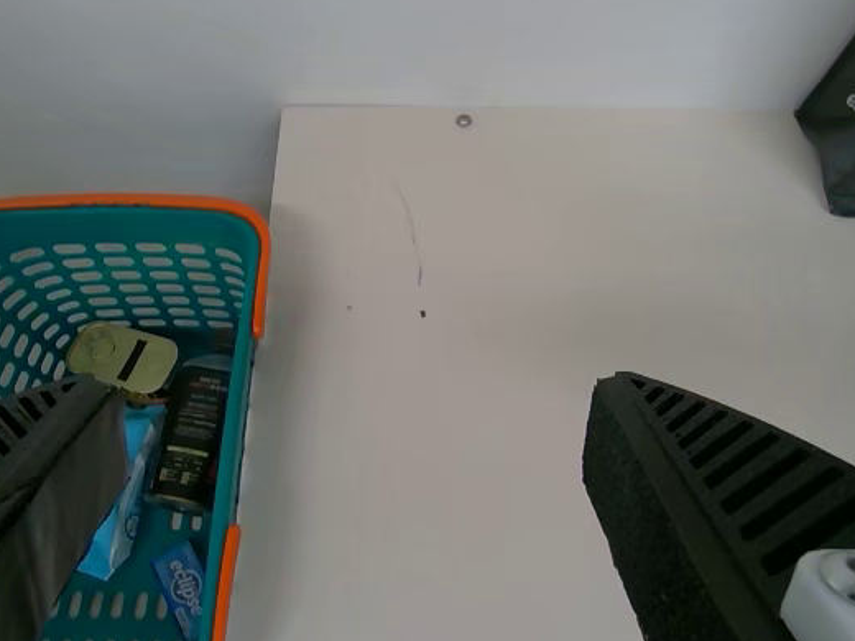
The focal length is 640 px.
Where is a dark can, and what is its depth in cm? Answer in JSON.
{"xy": [186, 472], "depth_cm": 52.0}
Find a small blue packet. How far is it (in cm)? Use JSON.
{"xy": [178, 567], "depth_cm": 52.6}
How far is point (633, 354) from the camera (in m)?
0.49
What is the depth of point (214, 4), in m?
0.51
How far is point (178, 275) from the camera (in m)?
0.56
